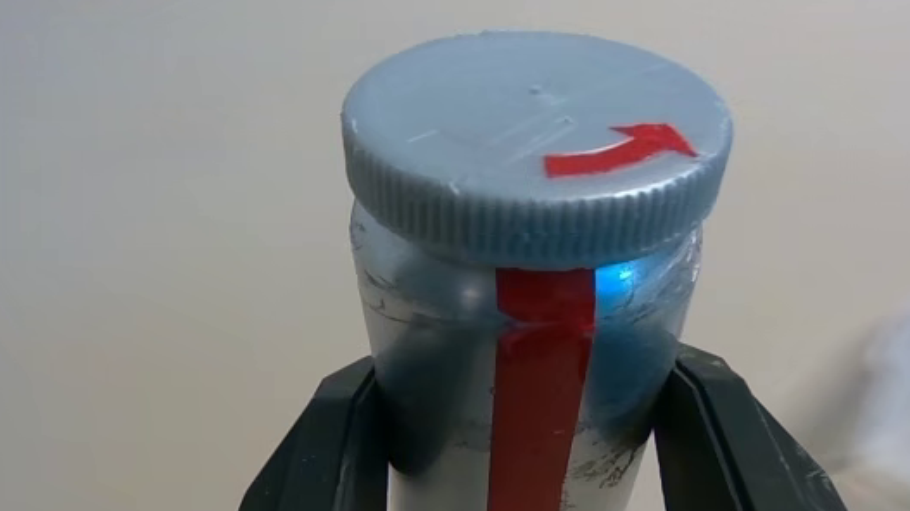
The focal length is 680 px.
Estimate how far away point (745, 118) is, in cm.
37.6
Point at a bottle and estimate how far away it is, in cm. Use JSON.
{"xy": [534, 171], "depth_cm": 7.7}
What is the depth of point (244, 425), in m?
0.23
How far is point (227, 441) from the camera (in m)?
0.22
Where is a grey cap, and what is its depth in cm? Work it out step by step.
Pixel: (505, 149)
Endpoints: (344, 143), (726, 158)
Size in the image = sqrt((726 - 344)^2 + (158 - 143)^2) = 382 px
Actual size: about 4.6 cm
Distance from the camera = focal length * actual size / size in the image = 680 * 4.6 / 382 = 8.2 cm
